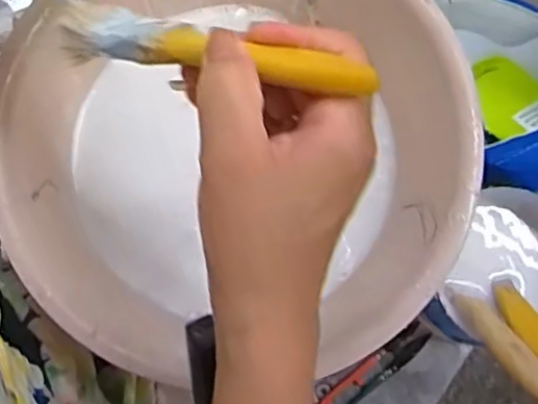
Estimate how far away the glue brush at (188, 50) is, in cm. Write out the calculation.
Opposite edges: (62, 24), (379, 82)
Real span parallel to the image plane ≈ 14.0 cm
Span in pixels = √((379 − 62)² + (82 − 24)²) = 322 px
Focal length ≈ 650 px
Depth = focal length × real span / span in pixels = 650 × 14.0 / 322 = 28.3 cm
